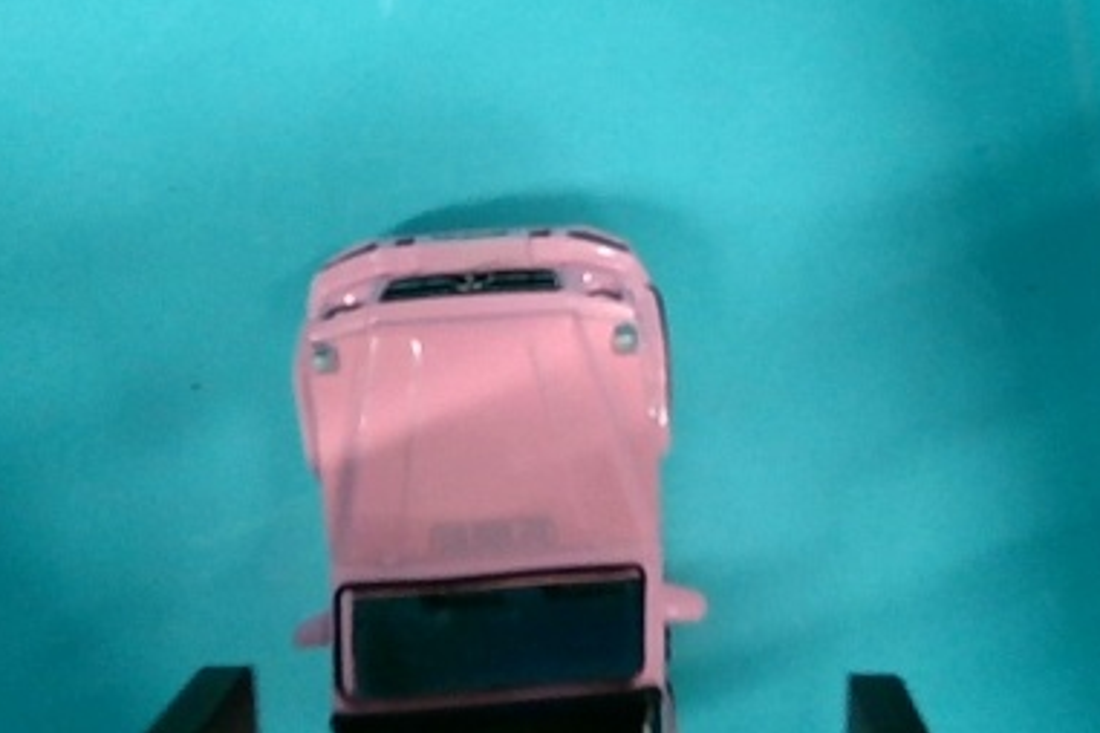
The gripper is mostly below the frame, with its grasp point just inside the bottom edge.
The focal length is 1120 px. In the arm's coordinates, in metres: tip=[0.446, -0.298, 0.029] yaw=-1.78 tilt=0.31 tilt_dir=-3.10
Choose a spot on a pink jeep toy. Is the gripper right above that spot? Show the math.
Pink jeep toy: pixel (486, 529)
Going straight down, the gripper lands at: (563, 708)
Gap right in the picture ~ -0.009 m
Gap up in the picture ~ 0.032 m
Picture right, in the arm's axes = (cos(yaw), sin(yaw)) = (cos(-1.78), sin(-1.78)) = (-0.208, -0.978)
Picture up, in the arm's axes = (-sin(yaw), cos(yaw)) = (0.978, -0.208)
Move = gap right * picture right + gap up * picture up = -0.009 * (-0.208, -0.978) + 0.032 * (0.978, -0.208) = (0.033, 0.002) m
Goal = tip + move = (0.446, -0.298) + (0.033, 0.002) = (0.479, -0.296) m
Length of the move = sqrt(0.033**2 + 0.002**2) = 0.033 m
Lined up (within 0.02 m)? 0.033 >= 0.02, so no
